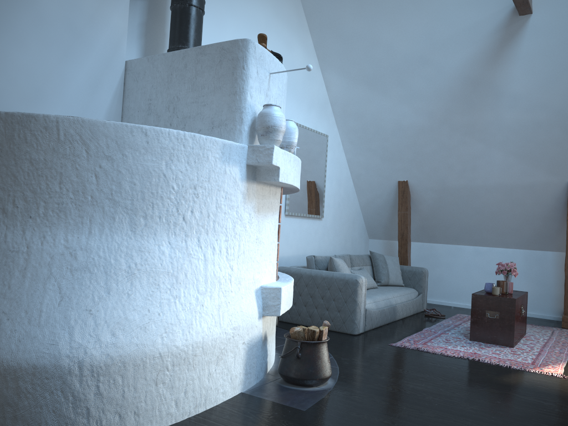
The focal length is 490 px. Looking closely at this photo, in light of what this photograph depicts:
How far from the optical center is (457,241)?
7.59 metres

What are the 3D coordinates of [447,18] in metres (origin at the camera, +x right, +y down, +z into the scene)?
(1.88, -2.23, 5.65)

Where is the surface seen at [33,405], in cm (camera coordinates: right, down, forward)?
(-110, 85, 217)

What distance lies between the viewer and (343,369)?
379 cm

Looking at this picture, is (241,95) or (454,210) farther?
(454,210)

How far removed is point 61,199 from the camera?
2607mm

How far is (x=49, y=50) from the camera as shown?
11.0ft

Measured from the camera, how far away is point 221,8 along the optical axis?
5065mm

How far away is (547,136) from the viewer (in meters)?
5.96

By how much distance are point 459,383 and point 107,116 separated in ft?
10.9

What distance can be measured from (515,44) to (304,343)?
4.27m

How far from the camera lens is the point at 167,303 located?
2654 mm

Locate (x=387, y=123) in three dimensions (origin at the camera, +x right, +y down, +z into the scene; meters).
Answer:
(1.45, -1.25, 6.87)

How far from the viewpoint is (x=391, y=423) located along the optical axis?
9.10 feet

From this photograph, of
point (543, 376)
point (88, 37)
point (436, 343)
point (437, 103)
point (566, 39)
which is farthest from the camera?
point (437, 103)

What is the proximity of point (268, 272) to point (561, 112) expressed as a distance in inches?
169

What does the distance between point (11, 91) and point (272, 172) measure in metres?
1.75

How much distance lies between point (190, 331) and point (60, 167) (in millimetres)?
1122

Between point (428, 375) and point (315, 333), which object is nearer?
point (315, 333)

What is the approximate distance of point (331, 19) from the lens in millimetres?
6306

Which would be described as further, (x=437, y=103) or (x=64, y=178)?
(x=437, y=103)

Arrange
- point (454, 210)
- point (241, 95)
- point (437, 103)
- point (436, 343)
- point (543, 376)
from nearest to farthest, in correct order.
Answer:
1. point (241, 95)
2. point (543, 376)
3. point (436, 343)
4. point (437, 103)
5. point (454, 210)

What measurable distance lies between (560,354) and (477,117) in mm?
2973
